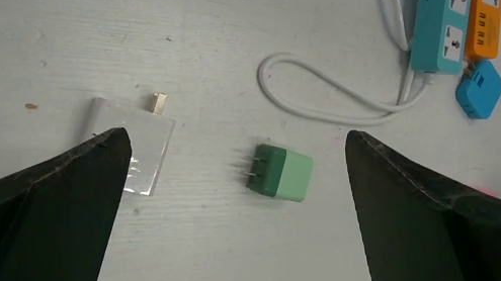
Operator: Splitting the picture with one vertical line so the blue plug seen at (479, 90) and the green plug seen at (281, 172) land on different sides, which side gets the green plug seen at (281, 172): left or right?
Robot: Left.
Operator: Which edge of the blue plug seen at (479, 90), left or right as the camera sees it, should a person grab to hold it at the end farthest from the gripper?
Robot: Right.
